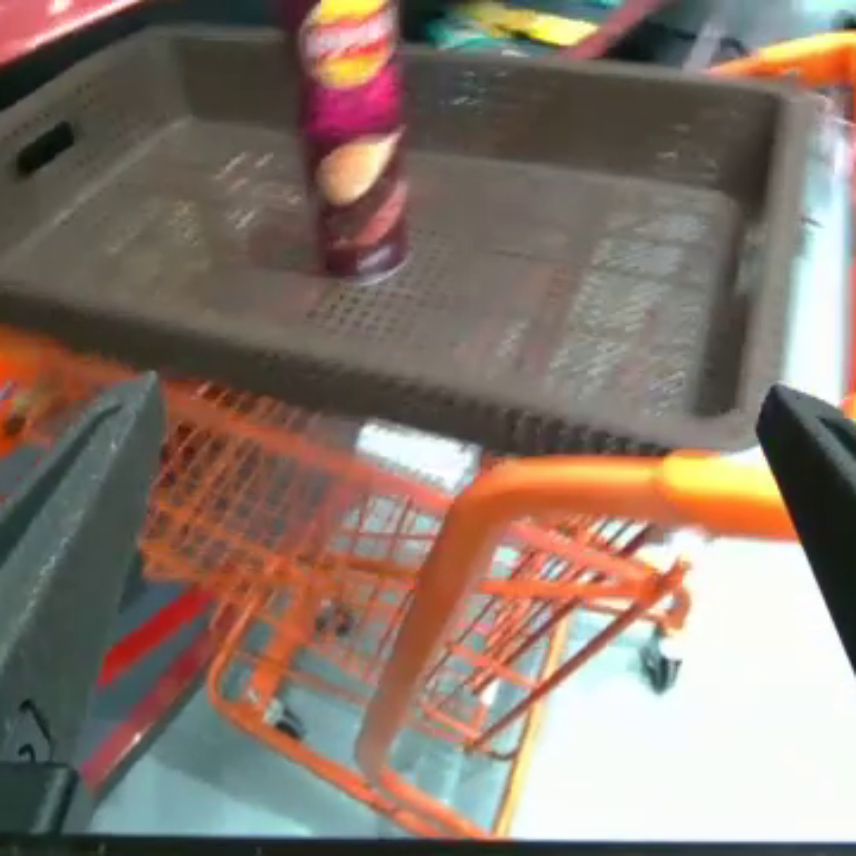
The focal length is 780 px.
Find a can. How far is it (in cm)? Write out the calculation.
Position in the image: (360, 238)
Opposite edges: (303, 141), (403, 135)
Apparent size = √((403 − 303)² + (141 − 135)²) = 100 px
Actual size ≈ 6.0 cm
Depth = focal length × actual size / apparent size = 780 × 6.0 / 100 = 46.8 cm
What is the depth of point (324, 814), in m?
0.990
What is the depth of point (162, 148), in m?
0.636
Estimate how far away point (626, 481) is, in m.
0.302
